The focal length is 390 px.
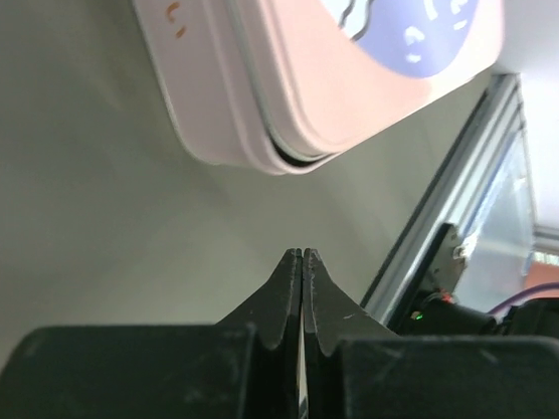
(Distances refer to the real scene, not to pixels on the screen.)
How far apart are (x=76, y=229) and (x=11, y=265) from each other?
0.88 inches

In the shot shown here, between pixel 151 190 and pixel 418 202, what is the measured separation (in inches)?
9.24

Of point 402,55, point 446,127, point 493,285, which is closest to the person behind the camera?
point 402,55

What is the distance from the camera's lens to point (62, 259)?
0.472 feet

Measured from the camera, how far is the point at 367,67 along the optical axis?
14.2 cm

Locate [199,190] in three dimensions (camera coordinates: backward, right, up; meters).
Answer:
(-0.177, -0.035, 0.009)

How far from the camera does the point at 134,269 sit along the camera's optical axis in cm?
16.3

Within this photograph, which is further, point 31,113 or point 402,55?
point 402,55

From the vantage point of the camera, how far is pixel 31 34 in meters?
0.126

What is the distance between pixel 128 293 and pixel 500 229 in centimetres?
45.3

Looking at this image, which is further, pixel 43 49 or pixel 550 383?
pixel 43 49

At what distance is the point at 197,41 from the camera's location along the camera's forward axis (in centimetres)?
12.7

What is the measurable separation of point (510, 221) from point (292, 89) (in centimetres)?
48.0

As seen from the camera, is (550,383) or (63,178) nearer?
(550,383)

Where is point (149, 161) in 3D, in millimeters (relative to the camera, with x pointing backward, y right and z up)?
(-159, -52, 19)

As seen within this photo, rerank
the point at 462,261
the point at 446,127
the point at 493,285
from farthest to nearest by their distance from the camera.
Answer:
the point at 493,285, the point at 462,261, the point at 446,127

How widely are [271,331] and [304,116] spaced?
0.071 m

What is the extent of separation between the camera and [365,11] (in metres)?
0.140

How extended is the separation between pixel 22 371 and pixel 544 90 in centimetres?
54.3

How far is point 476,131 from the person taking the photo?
404 millimetres

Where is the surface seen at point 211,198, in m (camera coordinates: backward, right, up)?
(-0.182, -0.031, 0.005)

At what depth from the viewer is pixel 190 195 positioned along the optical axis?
0.572ft

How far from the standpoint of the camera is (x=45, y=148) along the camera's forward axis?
0.134 meters
